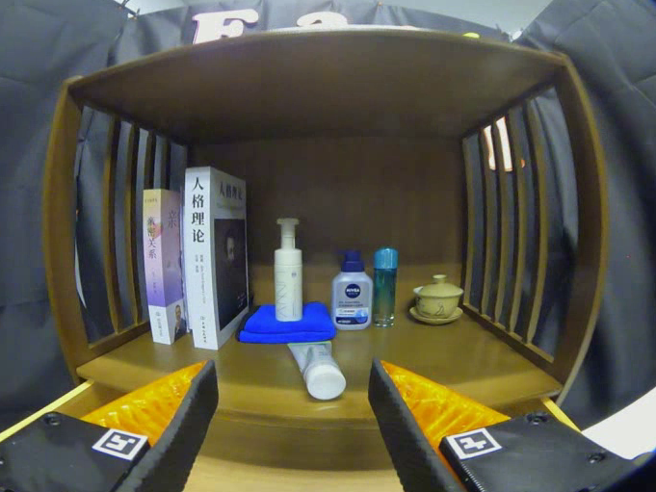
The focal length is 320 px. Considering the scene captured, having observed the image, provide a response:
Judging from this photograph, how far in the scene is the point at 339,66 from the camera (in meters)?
0.293

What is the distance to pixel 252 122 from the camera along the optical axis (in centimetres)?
46.2

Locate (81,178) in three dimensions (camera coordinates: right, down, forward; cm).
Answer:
(-71.0, -22.6, 69.0)

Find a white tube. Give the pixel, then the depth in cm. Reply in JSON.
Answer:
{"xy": [318, 370], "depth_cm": 26.4}

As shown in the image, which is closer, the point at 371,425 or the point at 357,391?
the point at 371,425

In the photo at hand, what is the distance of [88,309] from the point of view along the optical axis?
2.220 feet

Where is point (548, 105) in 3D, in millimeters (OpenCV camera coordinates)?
(943, -658, 943)

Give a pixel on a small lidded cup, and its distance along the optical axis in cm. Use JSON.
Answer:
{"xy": [437, 298], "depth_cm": 45.9}

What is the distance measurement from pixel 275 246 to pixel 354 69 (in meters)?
0.373

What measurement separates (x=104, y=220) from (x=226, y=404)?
0.291 metres

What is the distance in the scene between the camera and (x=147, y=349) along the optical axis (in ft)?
1.129

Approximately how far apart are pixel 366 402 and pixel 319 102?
419 millimetres

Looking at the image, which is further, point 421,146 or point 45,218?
point 421,146

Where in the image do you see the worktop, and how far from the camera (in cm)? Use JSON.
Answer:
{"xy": [446, 364], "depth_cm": 33.2}

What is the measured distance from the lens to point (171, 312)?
37.5 cm

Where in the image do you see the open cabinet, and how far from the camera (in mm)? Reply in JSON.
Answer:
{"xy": [61, 200], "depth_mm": 239}

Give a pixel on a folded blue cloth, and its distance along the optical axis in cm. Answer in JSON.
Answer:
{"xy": [286, 325], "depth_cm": 41.6}

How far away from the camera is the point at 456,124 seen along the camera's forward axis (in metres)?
0.465

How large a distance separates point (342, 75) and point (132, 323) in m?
0.469

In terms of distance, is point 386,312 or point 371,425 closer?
point 371,425

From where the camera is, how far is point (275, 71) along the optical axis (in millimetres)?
298

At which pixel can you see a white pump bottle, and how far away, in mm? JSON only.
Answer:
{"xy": [288, 270], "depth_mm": 465}

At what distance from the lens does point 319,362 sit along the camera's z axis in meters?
0.279
